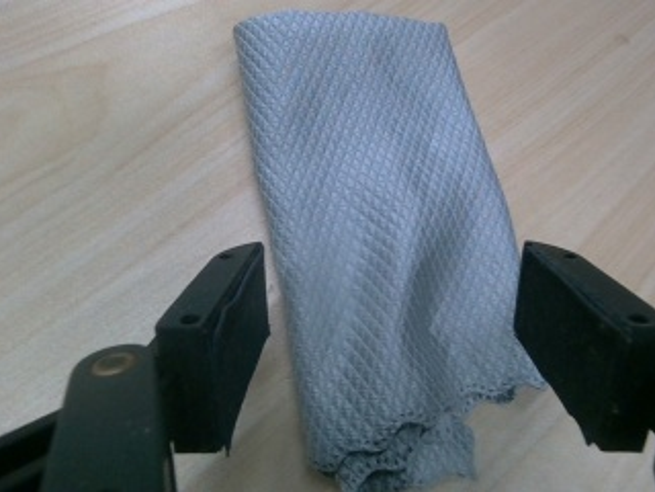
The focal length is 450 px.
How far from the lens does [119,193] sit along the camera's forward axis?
0.445 ft

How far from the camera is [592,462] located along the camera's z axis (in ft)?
0.40

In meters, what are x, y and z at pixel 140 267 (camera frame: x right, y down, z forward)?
(-0.053, 0.006, 0.129)

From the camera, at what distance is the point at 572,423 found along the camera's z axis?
0.409 feet

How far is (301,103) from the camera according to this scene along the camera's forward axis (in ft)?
0.45

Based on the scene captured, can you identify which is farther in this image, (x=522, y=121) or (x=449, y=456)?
(x=522, y=121)

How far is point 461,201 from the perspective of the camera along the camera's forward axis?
13.1 centimetres

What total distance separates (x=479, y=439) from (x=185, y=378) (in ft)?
0.30

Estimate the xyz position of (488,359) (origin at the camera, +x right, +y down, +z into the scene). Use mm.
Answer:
(44, 31, 119)

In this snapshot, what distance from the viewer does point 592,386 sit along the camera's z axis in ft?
0.24

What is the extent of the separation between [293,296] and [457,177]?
0.06 meters

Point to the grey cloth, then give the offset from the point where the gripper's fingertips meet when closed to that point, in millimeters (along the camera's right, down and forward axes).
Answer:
(381, 236), offset (0, -10, 10)

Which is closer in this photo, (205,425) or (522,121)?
(205,425)

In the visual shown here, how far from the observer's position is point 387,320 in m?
0.11

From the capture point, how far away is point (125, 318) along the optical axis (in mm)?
124

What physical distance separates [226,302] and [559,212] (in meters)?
0.12

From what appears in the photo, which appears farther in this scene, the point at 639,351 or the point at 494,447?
the point at 494,447

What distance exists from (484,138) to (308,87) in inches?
2.55
